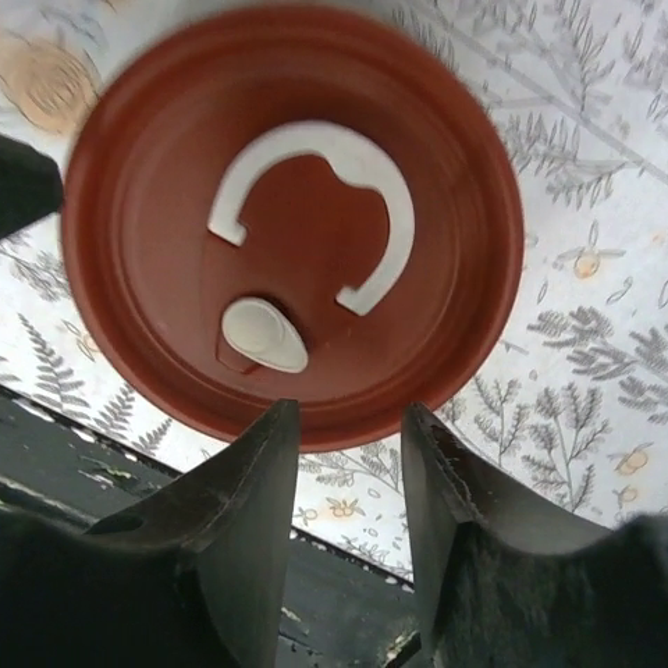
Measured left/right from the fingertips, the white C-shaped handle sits 4 mm to the right.
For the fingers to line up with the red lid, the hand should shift 17 mm to the left.
